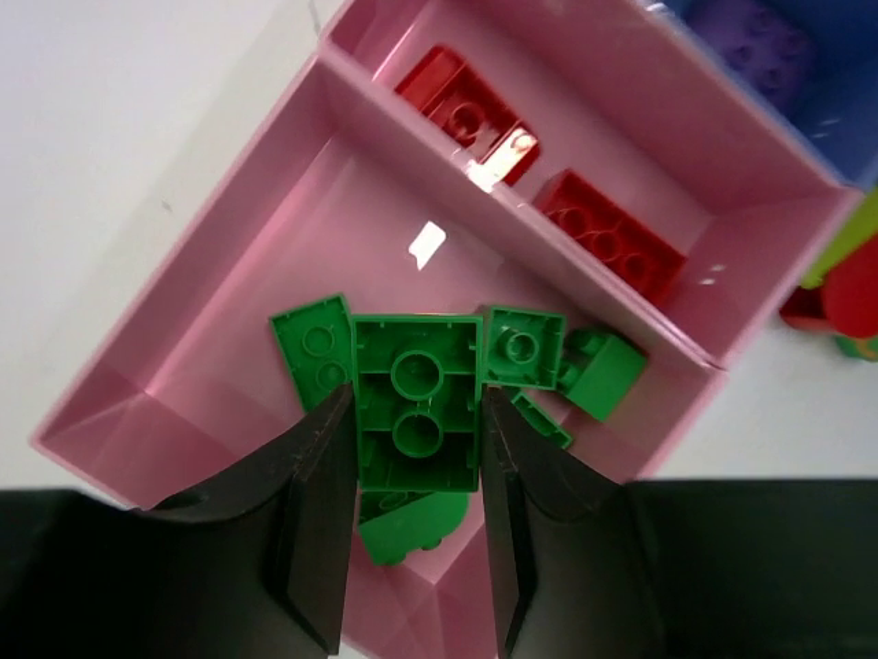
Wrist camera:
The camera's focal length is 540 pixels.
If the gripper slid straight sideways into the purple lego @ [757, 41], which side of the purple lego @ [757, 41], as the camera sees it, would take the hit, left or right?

left

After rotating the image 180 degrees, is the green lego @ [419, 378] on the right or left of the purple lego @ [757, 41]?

right

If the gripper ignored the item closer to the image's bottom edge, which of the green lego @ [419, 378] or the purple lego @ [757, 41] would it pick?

the purple lego

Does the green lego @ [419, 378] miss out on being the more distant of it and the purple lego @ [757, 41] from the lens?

yes

